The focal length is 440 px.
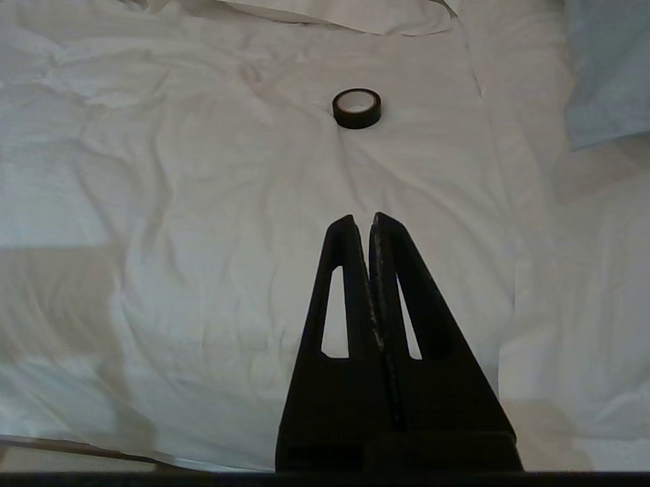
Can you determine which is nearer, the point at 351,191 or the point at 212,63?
the point at 351,191

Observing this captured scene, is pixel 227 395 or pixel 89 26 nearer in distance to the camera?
pixel 227 395

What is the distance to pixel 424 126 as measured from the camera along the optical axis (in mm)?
467

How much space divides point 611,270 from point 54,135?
52.5 centimetres

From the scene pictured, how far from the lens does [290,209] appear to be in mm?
374

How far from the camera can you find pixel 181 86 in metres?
0.548

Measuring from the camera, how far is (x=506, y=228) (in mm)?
352

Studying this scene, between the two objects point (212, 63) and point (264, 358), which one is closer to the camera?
point (264, 358)

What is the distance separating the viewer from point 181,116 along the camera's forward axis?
494 mm

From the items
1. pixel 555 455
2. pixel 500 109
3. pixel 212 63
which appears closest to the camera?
pixel 555 455

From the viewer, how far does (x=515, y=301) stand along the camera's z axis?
0.308 metres

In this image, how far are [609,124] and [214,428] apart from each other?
14.61 inches

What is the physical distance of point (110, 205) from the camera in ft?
1.268

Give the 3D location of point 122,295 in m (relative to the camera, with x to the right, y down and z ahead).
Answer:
(-0.155, 0.041, 0.339)

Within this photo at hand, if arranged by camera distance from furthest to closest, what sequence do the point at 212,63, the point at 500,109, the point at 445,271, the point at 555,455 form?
the point at 212,63 → the point at 500,109 → the point at 445,271 → the point at 555,455

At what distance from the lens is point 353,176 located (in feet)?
1.328

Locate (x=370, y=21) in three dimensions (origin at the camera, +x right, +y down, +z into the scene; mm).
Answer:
(71, -351, 691)

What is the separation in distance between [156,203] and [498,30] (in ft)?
1.455

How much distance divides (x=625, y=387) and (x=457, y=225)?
0.523 feet

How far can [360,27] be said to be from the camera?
694 mm

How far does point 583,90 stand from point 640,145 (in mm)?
71

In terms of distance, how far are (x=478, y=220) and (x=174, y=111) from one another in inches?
14.02

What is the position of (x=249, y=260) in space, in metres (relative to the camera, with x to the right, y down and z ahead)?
(-0.059, 0.013, 0.342)
